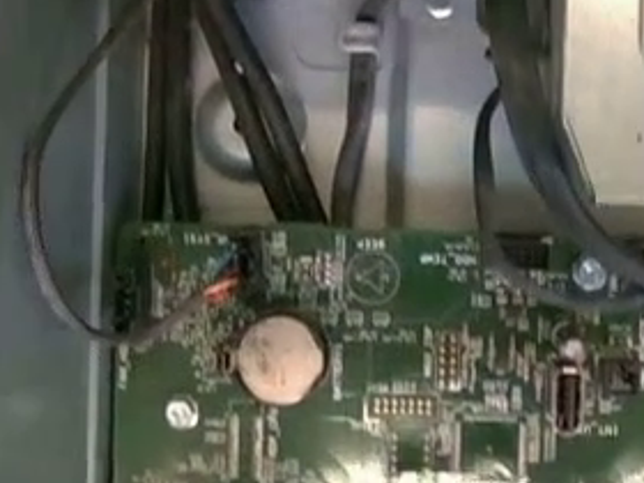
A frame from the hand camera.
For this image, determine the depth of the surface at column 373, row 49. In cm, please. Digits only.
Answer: 22.2
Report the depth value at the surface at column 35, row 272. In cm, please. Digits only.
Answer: 18.5
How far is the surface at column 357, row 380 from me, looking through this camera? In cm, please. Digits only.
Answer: 21.7
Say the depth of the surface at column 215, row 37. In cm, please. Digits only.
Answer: 22.3
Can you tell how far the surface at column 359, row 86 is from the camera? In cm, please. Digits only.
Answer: 22.6
